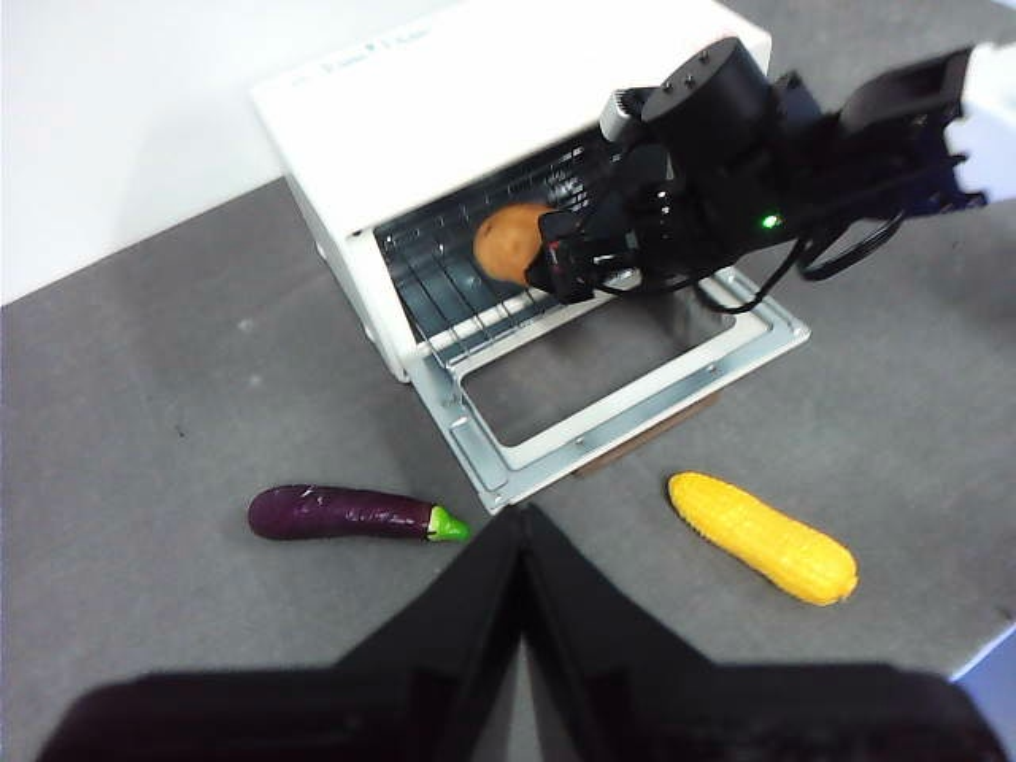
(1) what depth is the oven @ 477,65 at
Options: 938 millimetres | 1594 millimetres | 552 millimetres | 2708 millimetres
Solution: 552 millimetres
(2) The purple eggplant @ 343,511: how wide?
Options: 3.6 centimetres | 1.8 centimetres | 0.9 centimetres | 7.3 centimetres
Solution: 3.6 centimetres
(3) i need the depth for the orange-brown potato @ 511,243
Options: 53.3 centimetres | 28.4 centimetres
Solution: 53.3 centimetres
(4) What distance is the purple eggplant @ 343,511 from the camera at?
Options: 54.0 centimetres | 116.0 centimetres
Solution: 54.0 centimetres
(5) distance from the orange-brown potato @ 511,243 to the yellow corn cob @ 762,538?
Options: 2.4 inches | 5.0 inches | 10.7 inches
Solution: 10.7 inches
